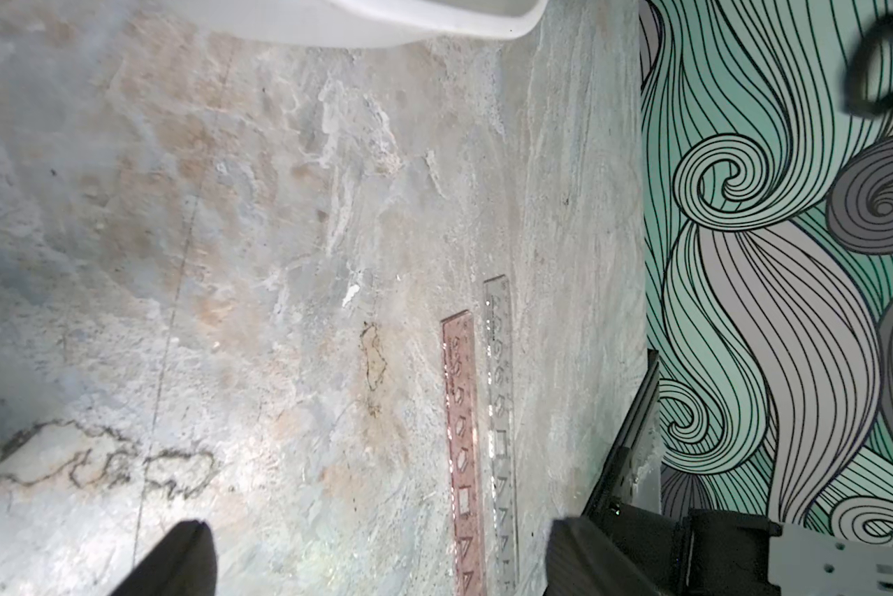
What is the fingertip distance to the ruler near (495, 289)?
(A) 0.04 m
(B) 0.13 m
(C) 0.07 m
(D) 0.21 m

D

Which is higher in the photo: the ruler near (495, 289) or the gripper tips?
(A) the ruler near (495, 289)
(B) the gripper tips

A

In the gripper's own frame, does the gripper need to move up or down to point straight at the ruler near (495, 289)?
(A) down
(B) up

A

